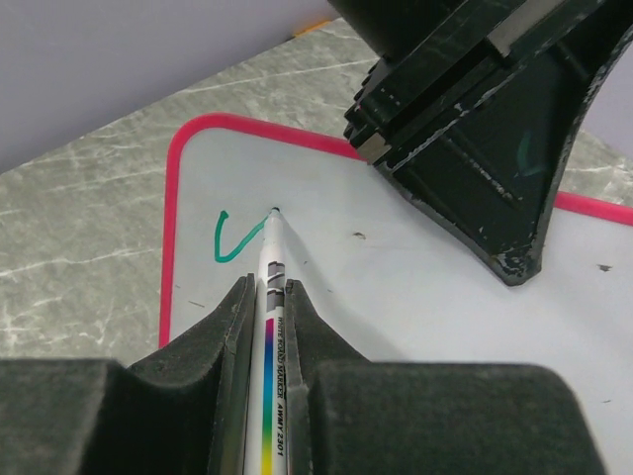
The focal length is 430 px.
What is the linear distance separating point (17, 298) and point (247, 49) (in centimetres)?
45.3

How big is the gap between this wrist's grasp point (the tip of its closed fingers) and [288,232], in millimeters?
44

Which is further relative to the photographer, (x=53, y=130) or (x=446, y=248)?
(x=53, y=130)

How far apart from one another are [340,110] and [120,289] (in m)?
0.338

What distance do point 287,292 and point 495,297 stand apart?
0.329ft

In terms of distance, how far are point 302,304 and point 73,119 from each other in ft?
1.751

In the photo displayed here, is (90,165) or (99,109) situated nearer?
(90,165)

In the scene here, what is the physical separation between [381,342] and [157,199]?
35.0 centimetres

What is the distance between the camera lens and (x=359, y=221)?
0.598 ft

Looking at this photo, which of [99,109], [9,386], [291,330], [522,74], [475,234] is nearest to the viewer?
[9,386]

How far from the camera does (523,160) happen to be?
151 mm

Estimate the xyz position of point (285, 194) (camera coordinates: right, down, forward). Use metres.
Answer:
(-0.014, -0.018, 0.183)

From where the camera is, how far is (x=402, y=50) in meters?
0.135

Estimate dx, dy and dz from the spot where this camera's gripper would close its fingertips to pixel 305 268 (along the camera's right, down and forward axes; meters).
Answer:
(0.011, -0.004, 0.044)

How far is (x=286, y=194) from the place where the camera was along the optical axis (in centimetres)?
18.3

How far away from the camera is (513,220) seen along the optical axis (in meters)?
0.163

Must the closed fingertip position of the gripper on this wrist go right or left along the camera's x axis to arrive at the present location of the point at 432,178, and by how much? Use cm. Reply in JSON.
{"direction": "right", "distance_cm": 5.7}

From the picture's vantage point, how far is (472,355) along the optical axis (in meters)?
0.195

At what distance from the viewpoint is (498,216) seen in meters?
0.163

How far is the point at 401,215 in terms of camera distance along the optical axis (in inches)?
7.07

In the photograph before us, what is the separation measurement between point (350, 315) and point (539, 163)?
9.8 cm

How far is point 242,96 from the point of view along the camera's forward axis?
21.90 inches

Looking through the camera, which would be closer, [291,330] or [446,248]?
[291,330]

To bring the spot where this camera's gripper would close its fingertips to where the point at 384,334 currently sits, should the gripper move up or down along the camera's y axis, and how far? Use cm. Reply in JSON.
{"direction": "down", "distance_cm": 2.6}

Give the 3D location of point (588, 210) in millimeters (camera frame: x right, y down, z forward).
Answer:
(101, -10, 166)

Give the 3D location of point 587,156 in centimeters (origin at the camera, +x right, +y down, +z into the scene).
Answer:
(31.3, -9.4, 51.6)

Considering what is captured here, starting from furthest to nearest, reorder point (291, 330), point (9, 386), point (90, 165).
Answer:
point (90, 165)
point (291, 330)
point (9, 386)
